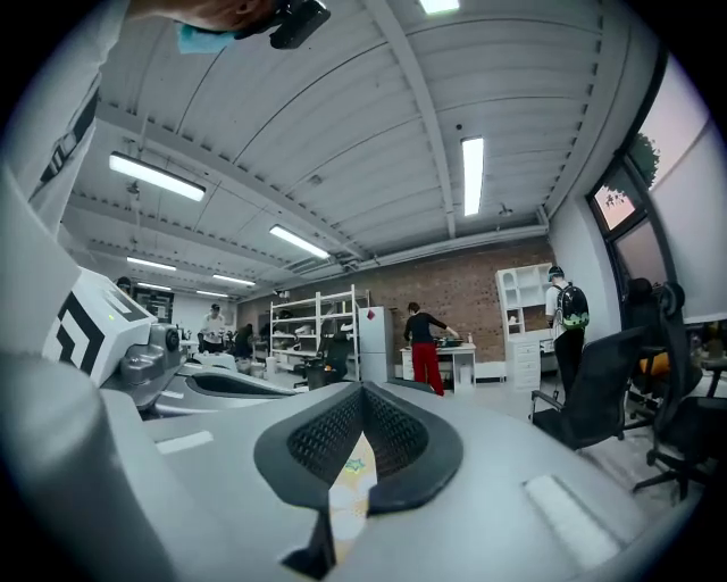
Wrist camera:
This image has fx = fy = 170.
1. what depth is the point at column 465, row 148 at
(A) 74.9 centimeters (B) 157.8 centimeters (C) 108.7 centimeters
C
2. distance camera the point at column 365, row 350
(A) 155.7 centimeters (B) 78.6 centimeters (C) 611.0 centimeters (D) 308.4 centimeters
D
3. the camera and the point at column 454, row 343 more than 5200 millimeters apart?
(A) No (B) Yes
A
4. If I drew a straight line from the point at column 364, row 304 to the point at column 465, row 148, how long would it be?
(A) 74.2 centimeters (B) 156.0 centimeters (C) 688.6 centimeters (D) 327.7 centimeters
D
